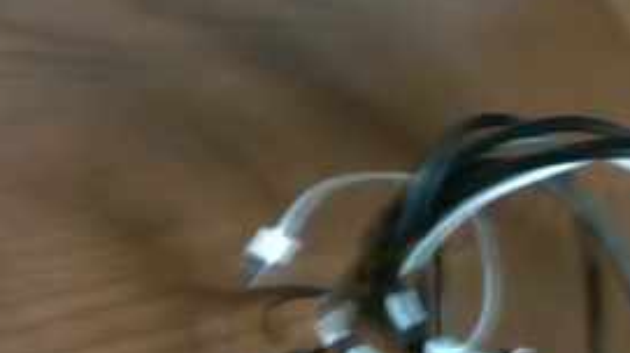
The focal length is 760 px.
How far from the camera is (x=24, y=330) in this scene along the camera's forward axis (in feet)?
1.272

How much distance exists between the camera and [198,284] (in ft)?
1.462

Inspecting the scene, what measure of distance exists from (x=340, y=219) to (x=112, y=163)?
15.0 cm

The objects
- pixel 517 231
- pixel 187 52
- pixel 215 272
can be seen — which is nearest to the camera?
pixel 215 272

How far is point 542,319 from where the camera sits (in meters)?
0.584

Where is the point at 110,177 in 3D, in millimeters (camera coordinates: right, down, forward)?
(-108, 0, 450)

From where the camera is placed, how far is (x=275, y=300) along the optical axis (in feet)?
1.530

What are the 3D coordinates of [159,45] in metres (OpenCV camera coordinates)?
(-0.096, -0.085, 0.515)

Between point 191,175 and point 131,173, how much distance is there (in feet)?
0.118

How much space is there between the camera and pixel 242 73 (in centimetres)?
54.3

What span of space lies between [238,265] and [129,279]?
2.50 inches

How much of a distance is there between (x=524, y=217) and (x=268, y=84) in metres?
0.248

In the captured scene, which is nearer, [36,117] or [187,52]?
[36,117]

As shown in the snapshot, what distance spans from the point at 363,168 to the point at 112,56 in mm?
183

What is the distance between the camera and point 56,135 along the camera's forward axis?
44.5 centimetres

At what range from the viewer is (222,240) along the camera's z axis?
0.468 m

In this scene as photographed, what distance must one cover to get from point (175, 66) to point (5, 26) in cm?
9.7

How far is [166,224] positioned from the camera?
1.490ft

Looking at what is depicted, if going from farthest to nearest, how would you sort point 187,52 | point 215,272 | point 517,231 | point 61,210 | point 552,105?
point 552,105
point 517,231
point 187,52
point 215,272
point 61,210

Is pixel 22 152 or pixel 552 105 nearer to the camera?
pixel 22 152

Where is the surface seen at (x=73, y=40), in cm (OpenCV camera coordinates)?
(-13.8, -8.1, 48.1)

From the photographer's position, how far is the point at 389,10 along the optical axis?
2.220ft

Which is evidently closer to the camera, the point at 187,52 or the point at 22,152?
the point at 22,152
